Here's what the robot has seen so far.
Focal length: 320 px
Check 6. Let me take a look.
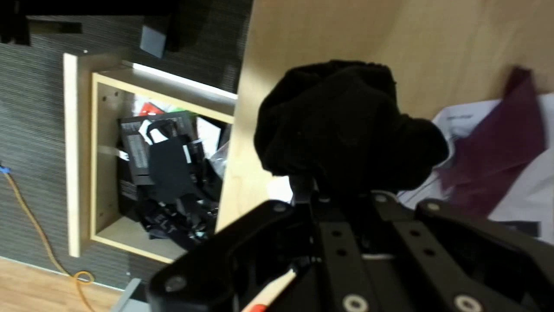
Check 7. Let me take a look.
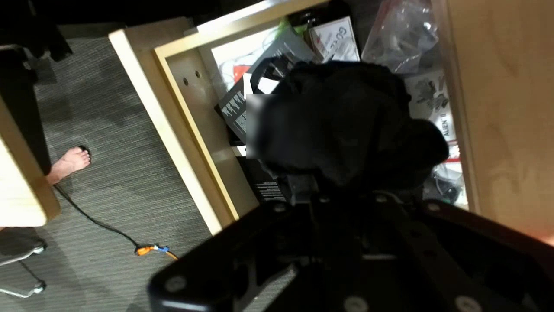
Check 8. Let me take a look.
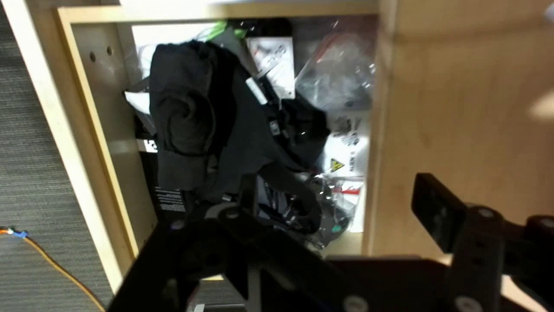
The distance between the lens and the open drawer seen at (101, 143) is 0.34 m.
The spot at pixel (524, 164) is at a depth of 0.19 m.
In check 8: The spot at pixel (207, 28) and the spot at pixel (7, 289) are 1.67 m apart.
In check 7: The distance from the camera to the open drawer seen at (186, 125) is 0.38 m.
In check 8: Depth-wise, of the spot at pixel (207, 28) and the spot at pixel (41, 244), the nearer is the spot at pixel (207, 28).
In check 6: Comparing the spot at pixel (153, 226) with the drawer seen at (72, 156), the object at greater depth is the spot at pixel (153, 226).
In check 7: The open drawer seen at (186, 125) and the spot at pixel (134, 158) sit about 1.00 m from each other.
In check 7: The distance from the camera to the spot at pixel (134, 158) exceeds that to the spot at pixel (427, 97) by 0.92 m.
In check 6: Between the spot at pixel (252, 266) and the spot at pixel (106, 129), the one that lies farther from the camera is the spot at pixel (106, 129).
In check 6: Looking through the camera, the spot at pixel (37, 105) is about 1.25 m away.
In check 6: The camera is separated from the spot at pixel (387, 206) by 0.12 m.
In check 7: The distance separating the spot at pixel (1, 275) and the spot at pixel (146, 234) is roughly 1.12 m.
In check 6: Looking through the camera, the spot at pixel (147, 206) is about 0.63 m away.
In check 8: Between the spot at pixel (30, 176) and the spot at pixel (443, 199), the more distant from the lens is the spot at pixel (30, 176).
